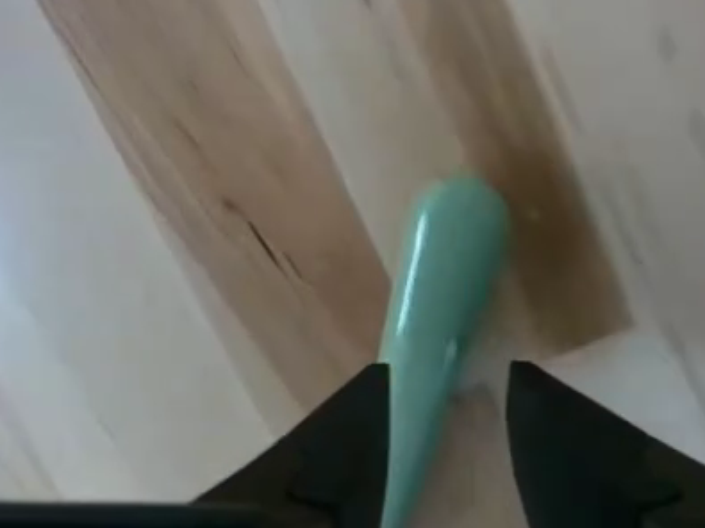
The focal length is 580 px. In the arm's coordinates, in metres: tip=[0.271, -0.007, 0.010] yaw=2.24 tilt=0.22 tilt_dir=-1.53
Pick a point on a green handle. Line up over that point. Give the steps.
Green handle: pixel (434, 323)
Spot straight below the gripper: (461, 372)
Gap right in the picture ≈ -0.006 m
Gap up in the picture ≈ 0.011 m
Picture right, in the arm's axes = (cos(yaw), sin(yaw)) = (cos(2.24), sin(2.24)) = (-0.620, 0.784)
Picture up, in the arm's axes = (-sin(yaw), cos(yaw)) = (-0.784, -0.620)
Move = gap right × picture right + gap up × picture up = -0.006 × (-0.620, 0.784) + 0.011 × (-0.784, -0.620) = (-0.005, -0.012) m
Target = tip + move = (0.271, -0.007) + (-0.005, -0.012) = (0.266, -0.019) m
Distance to move = √((-0.005)² + (-0.012)²) = 0.013 m
Lined up before moving (within 0.02 m)? 0.013 < 0.02, so yes
